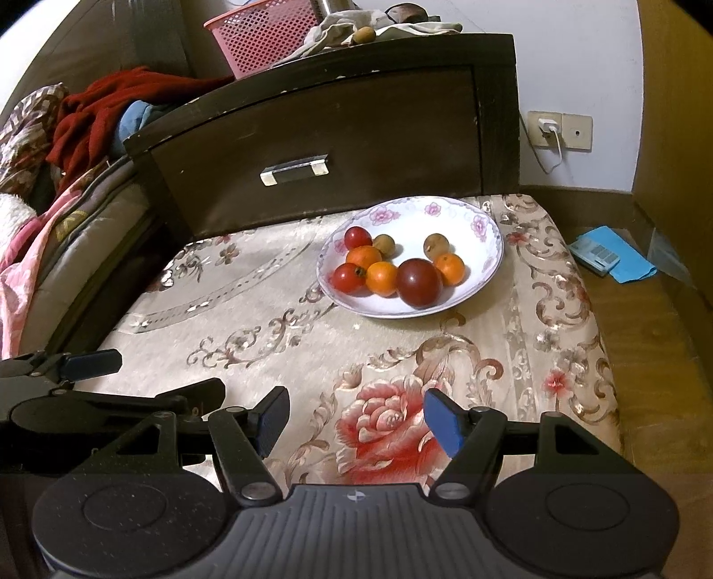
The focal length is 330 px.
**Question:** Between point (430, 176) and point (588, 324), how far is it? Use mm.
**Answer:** That's roughly 247 mm.

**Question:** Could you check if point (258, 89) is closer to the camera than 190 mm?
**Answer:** No.

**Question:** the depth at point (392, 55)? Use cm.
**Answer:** It's about 26.4 cm away.

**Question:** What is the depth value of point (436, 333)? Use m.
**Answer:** Roughly 0.275 m from the viewpoint.

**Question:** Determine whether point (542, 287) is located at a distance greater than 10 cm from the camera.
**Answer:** Yes.

